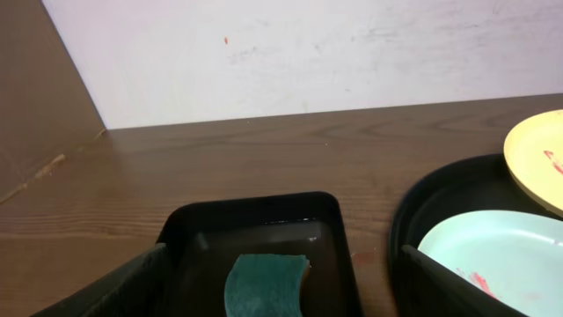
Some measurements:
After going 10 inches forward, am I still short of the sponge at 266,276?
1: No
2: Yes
1
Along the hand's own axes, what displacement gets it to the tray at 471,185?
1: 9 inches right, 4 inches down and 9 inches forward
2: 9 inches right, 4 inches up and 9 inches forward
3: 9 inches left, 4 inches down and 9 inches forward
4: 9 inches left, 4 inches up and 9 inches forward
1
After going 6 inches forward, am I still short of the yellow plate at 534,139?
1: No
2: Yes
2
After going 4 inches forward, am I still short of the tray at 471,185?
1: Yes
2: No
1
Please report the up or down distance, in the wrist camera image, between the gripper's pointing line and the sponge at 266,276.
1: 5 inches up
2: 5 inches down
2
